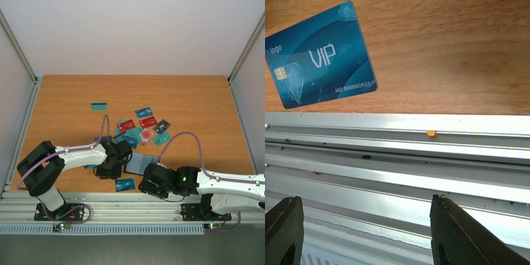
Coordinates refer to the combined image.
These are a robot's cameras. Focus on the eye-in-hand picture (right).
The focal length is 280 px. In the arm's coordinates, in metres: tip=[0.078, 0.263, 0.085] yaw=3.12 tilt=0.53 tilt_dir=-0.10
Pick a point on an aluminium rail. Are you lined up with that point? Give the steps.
Aluminium rail: pixel (423, 158)
Where the gripper would land: (445, 118)
Gap right in the image ≈ -0.011 m
Gap up in the image ≈ -0.035 m
Image right, in the arm's axes = (cos(yaw), sin(yaw)) = (cos(3.12), sin(3.12)) = (-1.000, 0.022)
Image up, in the arm's axes = (-sin(yaw), cos(yaw)) = (-0.022, -1.000)
Move = gap right * image right + gap up * image up = -0.011 * (-1.000, 0.022) + (-0.035) * (-0.022, -1.000) = (0.012, 0.035) m
New position = tip + move = (0.078, 0.263) + (0.012, 0.035) = (0.090, 0.298) m
Distance to move = sqrt(0.012^2 + 0.035^2) = 0.037 m
Lined up (within 0.02 m)? 0.037 >= 0.02, so no
